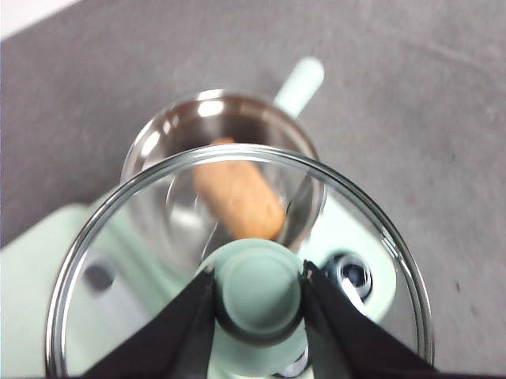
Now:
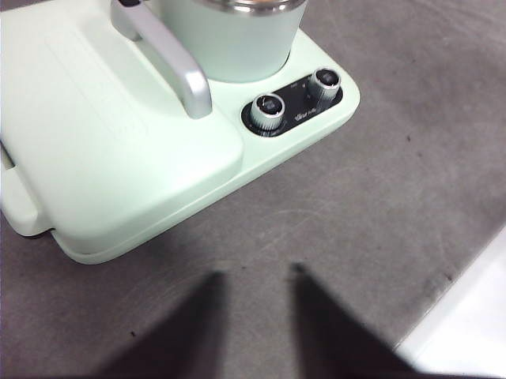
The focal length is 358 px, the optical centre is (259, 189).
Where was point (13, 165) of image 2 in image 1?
out of view
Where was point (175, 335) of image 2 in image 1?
on the gripper
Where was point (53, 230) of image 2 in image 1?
out of view
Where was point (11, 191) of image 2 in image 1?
out of view
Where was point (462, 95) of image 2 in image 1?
out of view
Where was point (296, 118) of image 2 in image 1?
hidden
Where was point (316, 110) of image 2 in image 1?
hidden
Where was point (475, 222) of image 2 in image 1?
out of view
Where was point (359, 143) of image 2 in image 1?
[398, 304]
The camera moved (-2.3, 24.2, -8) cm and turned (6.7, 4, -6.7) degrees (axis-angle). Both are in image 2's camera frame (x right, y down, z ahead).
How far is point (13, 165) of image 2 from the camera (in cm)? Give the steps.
Match in image 1: out of view, so can't triangulate
Estimated depth ≈ 28.5 cm
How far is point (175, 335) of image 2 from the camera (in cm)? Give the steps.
Match in image 1: it moves with the camera, so can't triangulate
Estimated depth ≈ 8.0 cm
